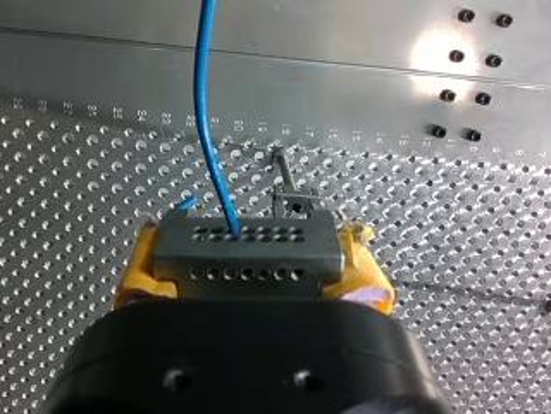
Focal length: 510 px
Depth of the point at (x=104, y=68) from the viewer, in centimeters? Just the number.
40.6
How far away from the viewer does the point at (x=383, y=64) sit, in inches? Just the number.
16.5
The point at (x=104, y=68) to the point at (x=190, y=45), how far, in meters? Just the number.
0.071
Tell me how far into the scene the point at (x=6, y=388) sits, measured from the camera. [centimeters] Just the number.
50.9
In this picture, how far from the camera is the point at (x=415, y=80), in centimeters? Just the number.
42.7
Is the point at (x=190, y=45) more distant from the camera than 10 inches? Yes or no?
Yes.
